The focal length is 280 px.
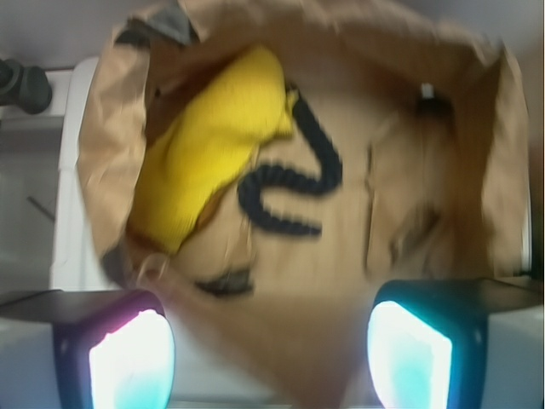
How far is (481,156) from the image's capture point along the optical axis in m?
0.152

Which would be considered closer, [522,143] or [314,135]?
[522,143]

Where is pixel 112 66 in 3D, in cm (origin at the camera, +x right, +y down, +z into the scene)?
(-7.4, -7.2, 13.7)

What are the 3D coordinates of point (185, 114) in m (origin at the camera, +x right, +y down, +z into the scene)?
(-0.059, -0.075, 0.223)

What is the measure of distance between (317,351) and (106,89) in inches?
9.43

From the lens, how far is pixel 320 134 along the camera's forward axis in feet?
0.792

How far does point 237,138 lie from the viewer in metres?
0.232

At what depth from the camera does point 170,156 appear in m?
0.228

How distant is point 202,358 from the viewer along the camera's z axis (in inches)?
9.10

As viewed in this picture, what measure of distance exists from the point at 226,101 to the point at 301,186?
90 millimetres

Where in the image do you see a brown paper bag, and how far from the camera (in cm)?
(477, 169), 15.8 cm

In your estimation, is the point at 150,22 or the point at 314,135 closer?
the point at 150,22

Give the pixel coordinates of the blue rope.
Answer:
[290,178]

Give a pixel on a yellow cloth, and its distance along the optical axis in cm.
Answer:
(213, 137), 22.8 cm

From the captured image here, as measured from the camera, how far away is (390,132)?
0.753 feet

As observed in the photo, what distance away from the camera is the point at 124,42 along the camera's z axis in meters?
0.139

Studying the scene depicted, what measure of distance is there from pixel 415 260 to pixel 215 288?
0.544ft

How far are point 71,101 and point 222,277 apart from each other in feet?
0.742

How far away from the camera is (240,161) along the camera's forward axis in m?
0.237
